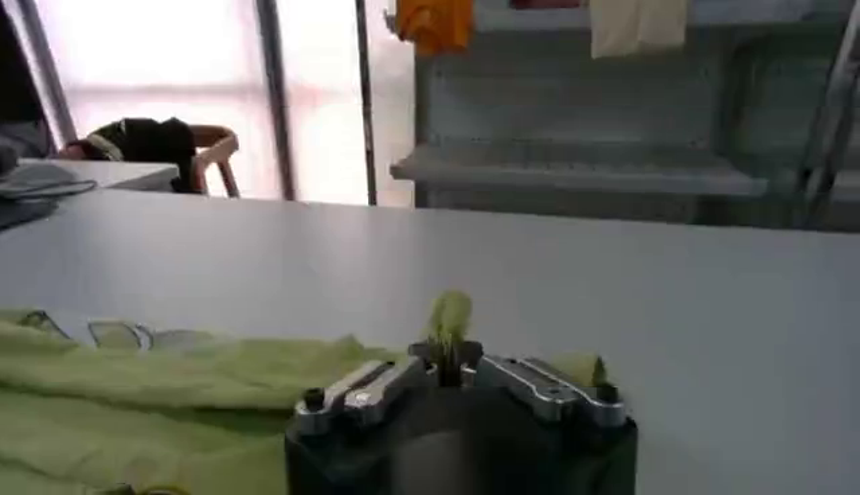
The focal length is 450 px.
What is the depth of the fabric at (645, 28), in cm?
91.9
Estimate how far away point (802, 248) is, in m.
0.498
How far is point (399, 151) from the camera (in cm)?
178.6
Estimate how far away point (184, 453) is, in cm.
23.8
